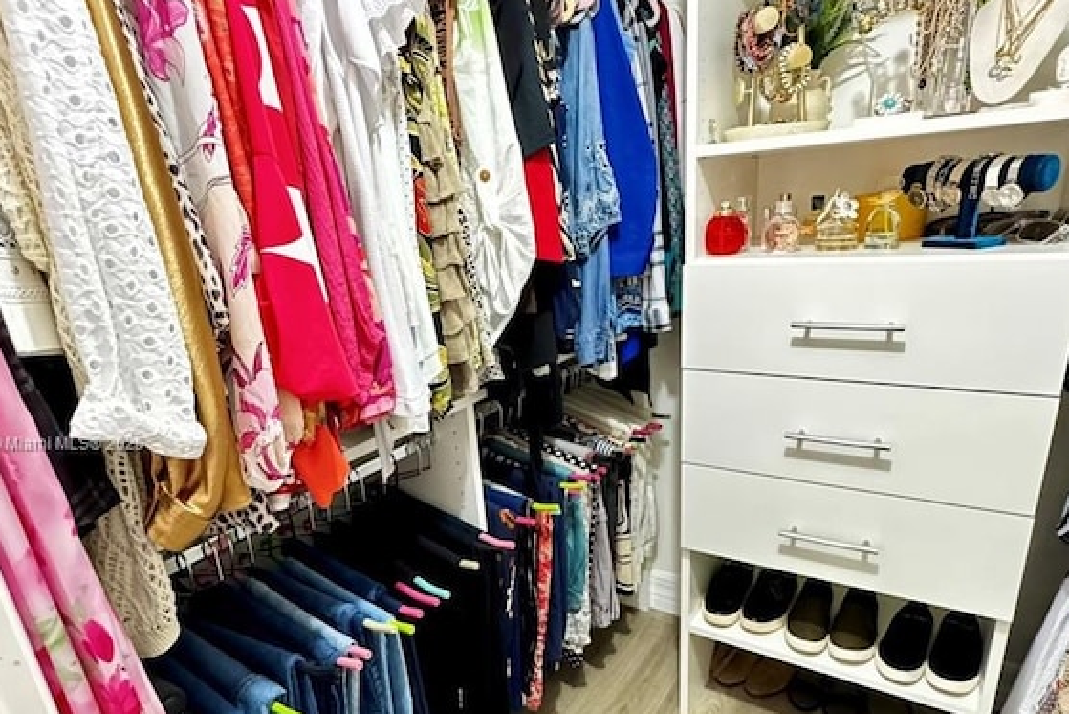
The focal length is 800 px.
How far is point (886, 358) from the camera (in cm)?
128.2
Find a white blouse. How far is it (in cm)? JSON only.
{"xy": [364, 138], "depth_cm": 97.0}
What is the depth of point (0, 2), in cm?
67.3
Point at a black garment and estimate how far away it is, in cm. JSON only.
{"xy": [446, 626], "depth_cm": 126.2}
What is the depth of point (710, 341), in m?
1.442
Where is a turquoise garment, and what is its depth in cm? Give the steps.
Pixel: (589, 196)
Edges: (582, 23), (597, 364)
Size in the image = sqrt((597 - 582)^2 + (364 - 23)^2) = 341 px
Actual size: about 58.2 cm
Distance = focal length * actual size / size in the image = 800 * 58.2 / 341 = 136.5 cm
